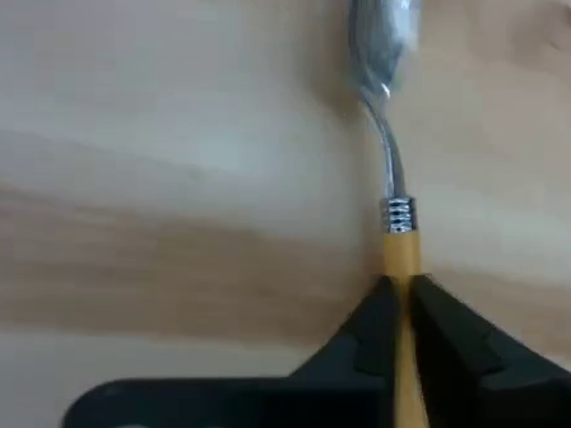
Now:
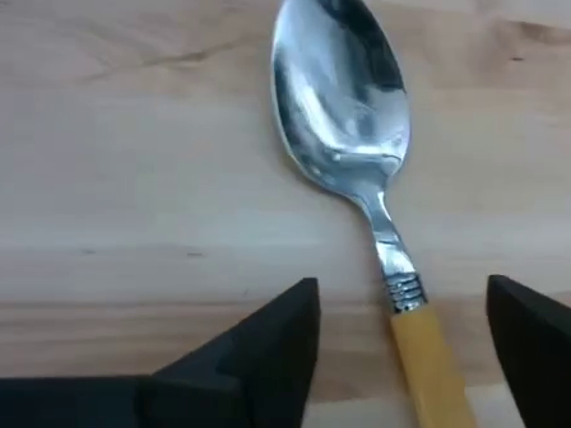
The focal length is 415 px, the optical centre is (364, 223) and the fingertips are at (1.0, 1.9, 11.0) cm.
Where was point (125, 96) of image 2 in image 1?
out of view
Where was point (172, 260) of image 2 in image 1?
[173, 173]
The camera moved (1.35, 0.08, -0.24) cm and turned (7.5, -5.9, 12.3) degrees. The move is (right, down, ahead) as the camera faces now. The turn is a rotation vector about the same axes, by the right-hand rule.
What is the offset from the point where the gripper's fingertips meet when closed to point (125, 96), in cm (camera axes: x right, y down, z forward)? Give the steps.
Same point in image 1: out of view, so can't triangulate
Depth by eye: about 11.4 cm
Right of the camera: about -6.7 cm
Down from the camera: about -3.6 cm
From the fingertips = (right, down, depth) - fingertips = (-6.7, -3.6, 11.4) - (1.0, 1.9, 11.0) = (-7.7, -5.5, 0.4) cm
Would the fingertips close on that exact spot? no
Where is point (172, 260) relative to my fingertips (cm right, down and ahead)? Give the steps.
Same point in image 1: (173, 173)
Lens distortion: small
Corrected for the turn = (173, 173) rotated by (-7.5, 5.9, -12.3) degrees = (222, 264)
Parallax in x = 222 - 172 = 50 px
Pixels from centre = 222 - 364 = -142 px
Depth = (focal length * move right - pixels from centre * move ahead) / parallax = (415 * 1.35 - (-142) * (-0.24)) / 50 = (560.25 - 34.08) / 50 = 526.17 / 50 = 10.5 cm
Right of the camera = (x - centre x) * depth / focal length = (172 - 364) * 10.5 / 415 = -4.9 cm
Down from the camera = (y - centre y) * depth / focal length = (260 - 223) * 10.5 / 415 = 0.9 cm
From the fingertips = (right, down, depth) - fingertips = (-4.9, 0.9, 10.5) - (1.0, 1.9, 11.0) = (-5.9, -1.0, -0.5) cm
Would the fingertips close on that exact spot? no
